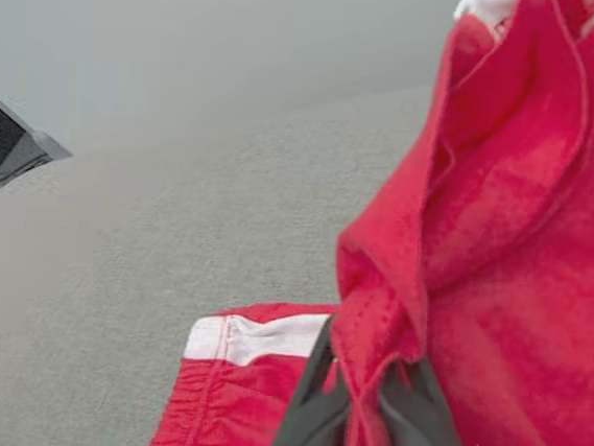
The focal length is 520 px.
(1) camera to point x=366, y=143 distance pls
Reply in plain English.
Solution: Depth: 31.2cm.
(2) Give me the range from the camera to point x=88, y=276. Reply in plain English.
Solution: I'd estimate 36.1cm.
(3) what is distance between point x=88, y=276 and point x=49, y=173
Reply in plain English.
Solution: 25.2cm or so.
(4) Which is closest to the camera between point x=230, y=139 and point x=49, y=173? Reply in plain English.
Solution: That's point x=230, y=139.
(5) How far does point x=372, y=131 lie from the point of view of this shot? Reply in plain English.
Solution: Approximately 32.1cm.
